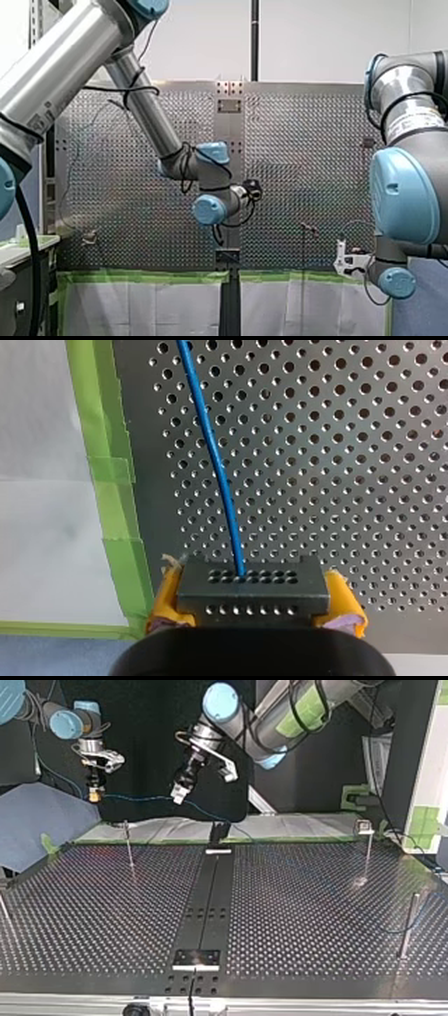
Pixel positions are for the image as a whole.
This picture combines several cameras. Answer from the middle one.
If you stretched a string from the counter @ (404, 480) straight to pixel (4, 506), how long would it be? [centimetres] 38.6
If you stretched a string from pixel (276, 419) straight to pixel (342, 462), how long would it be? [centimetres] 6.8
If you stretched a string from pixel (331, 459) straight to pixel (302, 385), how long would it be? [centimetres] 6.8
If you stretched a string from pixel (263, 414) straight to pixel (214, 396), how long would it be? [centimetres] 4.3
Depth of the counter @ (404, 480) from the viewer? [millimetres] 357
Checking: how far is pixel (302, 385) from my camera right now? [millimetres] 333
